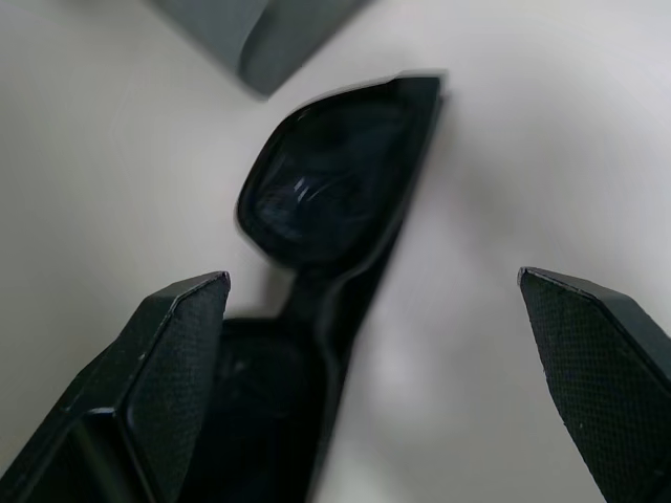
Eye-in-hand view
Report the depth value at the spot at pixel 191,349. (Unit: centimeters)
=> Roughly 7.7 cm.
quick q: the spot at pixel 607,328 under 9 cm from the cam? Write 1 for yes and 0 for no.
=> 1
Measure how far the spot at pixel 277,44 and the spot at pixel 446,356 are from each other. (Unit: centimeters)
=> Somewhere around 12.0 cm.
